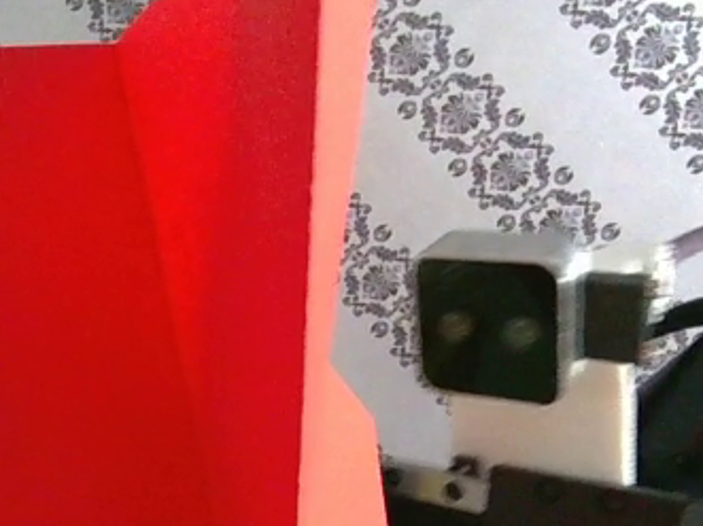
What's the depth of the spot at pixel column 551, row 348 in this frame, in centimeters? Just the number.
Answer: 21.2
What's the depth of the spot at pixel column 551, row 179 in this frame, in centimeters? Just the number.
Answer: 67.5
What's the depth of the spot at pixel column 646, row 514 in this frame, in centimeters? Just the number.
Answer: 20.7
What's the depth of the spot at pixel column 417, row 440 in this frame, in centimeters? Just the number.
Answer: 72.3
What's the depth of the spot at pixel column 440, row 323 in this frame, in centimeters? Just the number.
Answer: 22.6
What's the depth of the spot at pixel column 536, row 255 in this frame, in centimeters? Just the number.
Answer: 21.2
